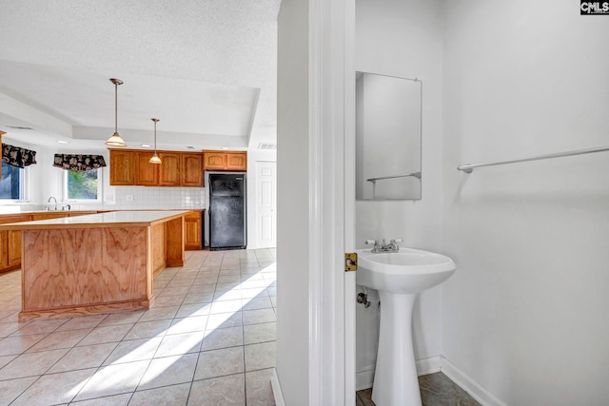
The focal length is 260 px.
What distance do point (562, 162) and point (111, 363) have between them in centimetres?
281

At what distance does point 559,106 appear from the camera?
3.61ft

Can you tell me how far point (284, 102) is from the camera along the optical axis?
4.45ft

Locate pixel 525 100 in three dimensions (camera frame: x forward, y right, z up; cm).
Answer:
(122, 105, 49)

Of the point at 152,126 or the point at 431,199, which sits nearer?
the point at 431,199

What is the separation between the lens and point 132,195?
5695mm

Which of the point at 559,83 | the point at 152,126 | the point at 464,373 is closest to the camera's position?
the point at 559,83

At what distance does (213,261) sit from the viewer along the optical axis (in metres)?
4.55

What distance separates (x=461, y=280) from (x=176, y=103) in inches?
149

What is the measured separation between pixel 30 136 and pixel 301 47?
18.3 ft

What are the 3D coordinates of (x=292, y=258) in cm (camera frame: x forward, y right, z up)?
(119, -6, -26)

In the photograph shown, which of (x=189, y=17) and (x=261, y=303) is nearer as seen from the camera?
(x=189, y=17)

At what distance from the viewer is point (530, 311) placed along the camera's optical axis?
3.95 ft

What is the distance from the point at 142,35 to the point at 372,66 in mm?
1607

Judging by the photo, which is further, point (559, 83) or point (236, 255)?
point (236, 255)

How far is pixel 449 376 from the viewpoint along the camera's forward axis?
1588mm

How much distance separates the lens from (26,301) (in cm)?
236

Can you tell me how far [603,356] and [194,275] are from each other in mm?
3931

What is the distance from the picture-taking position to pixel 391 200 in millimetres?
1547

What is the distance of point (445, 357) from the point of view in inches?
64.4

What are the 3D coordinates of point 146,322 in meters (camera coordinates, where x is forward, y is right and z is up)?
(2.33, -1.44, -1.09)

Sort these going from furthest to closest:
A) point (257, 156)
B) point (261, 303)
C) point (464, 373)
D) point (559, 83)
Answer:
point (257, 156), point (261, 303), point (464, 373), point (559, 83)

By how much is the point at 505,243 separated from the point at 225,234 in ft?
16.4
